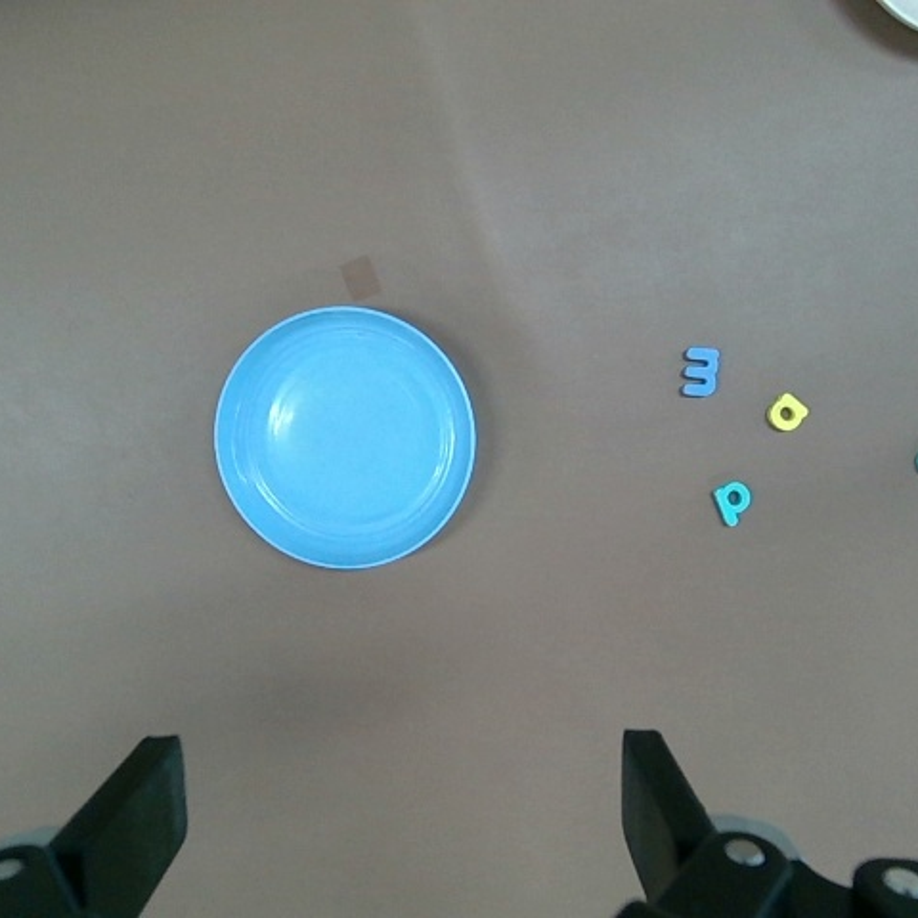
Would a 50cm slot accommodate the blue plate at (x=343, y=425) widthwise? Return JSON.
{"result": true}

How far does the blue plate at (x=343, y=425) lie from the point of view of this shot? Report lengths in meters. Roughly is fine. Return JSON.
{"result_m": 0.58}

